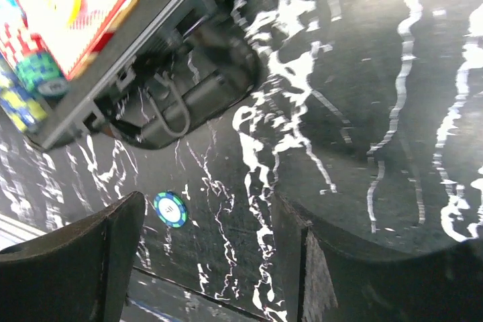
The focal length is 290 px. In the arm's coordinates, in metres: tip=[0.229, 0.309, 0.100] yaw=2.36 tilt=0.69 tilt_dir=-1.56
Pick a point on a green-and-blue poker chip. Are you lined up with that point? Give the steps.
Green-and-blue poker chip: pixel (168, 204)
Spot straight below the gripper: (267, 147)
Gap right in the picture ≈ -0.101 m
Gap up in the picture ≈ -0.079 m
Picture right, in the arm's axes = (cos(yaw), sin(yaw)) = (cos(2.36), sin(2.36)) = (-0.710, 0.704)
Picture up, in the arm's axes = (-sin(yaw), cos(yaw)) = (-0.704, -0.710)
Move = gap right × picture right + gap up × picture up = -0.101 × (-0.710, 0.704) + (-0.079) × (-0.704, -0.710) = (0.127, -0.015) m
Target = tip + move = (0.229, 0.309) + (0.127, -0.015) = (0.356, 0.294) m
Distance to move = √(0.127² + (-0.015)²) = 0.128 m
Lined up (within 0.02 m)? 0.128 ≥ 0.02, so no
